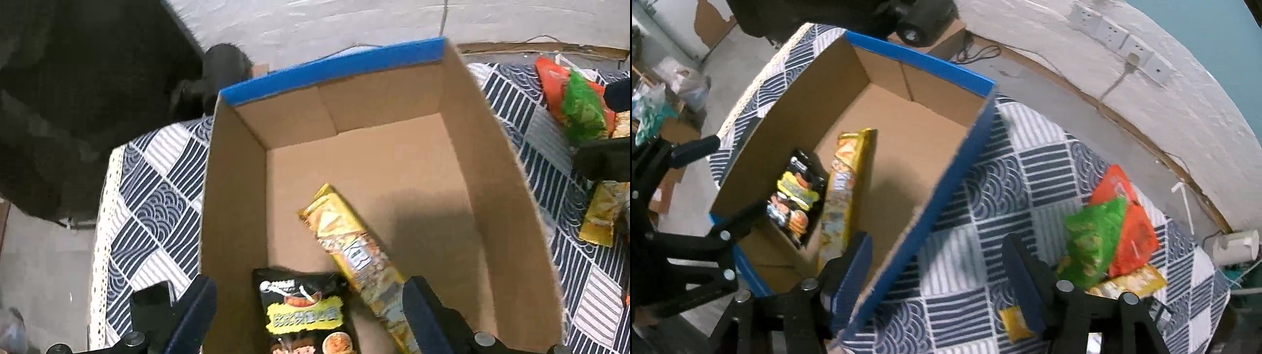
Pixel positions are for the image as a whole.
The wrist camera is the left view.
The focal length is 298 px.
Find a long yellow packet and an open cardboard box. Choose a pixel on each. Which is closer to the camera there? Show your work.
Long yellow packet: pixel (354, 256), depth: about 25.2 cm
Open cardboard box: pixel (514, 164), depth: about 16.4 cm
Compare the depths: 16.4 < 25.2
Closer: open cardboard box
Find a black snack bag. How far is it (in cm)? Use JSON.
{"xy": [308, 331], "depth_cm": 23.3}
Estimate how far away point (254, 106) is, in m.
0.293
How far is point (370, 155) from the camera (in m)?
0.321
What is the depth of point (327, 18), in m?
0.715
